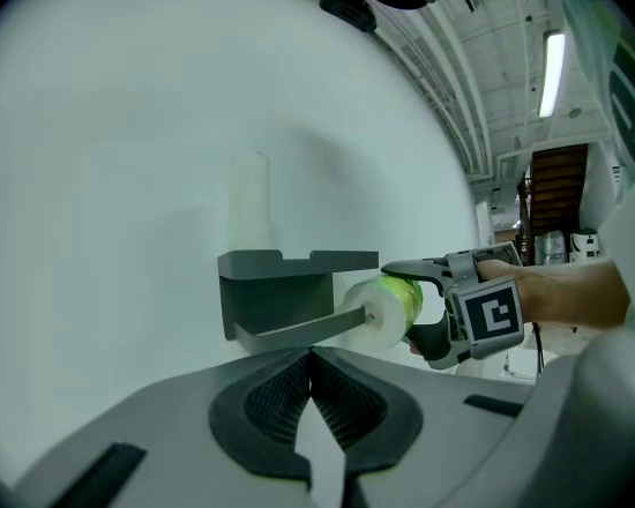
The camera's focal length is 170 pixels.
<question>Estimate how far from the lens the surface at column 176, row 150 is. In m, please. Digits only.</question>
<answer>0.155</answer>
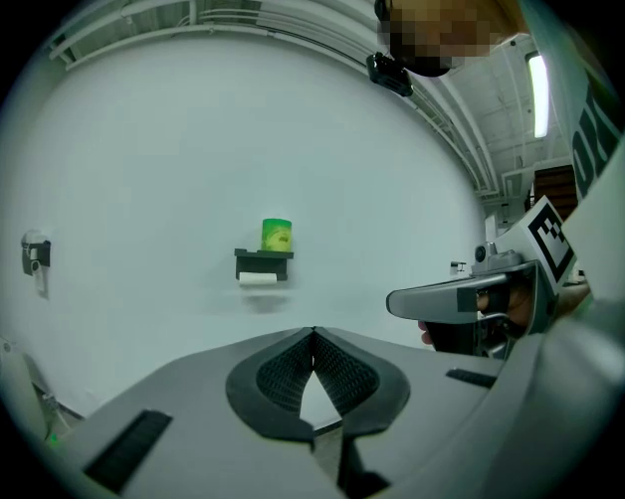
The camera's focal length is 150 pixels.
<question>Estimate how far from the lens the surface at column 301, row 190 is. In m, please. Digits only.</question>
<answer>0.573</answer>
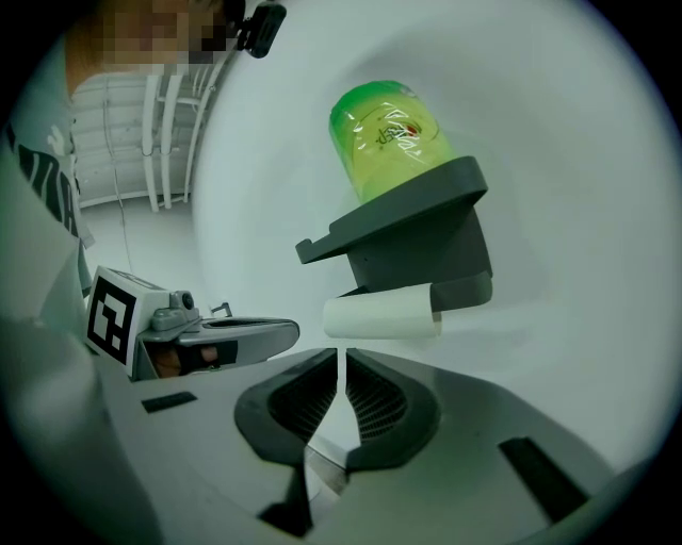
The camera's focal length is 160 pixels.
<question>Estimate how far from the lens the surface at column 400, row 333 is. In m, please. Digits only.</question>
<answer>0.109</answer>
